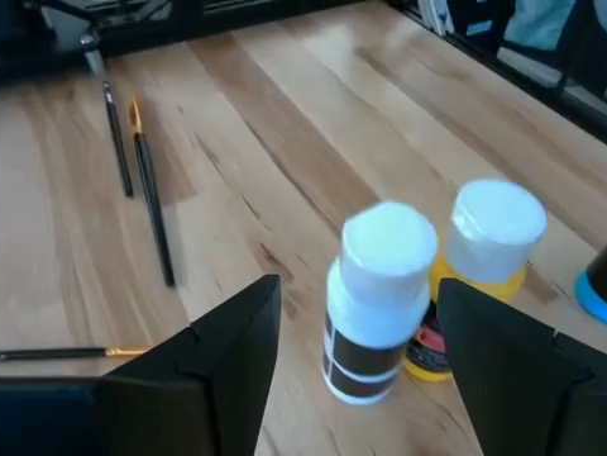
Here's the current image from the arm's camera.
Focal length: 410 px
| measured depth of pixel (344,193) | 263 millimetres |
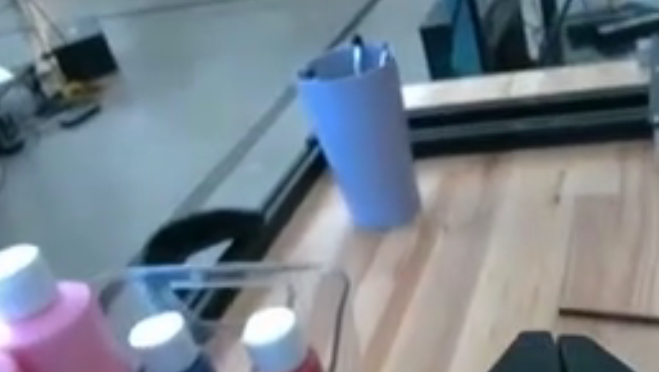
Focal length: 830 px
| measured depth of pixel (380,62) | 651 millimetres |
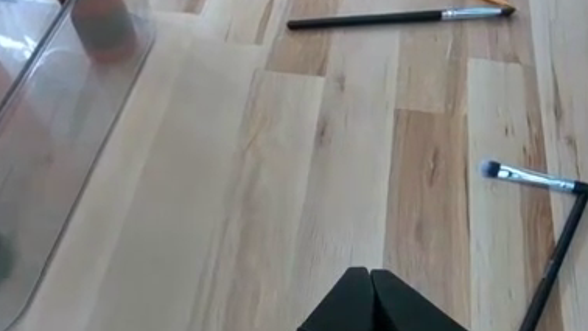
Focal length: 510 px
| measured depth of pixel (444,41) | 336 millimetres |
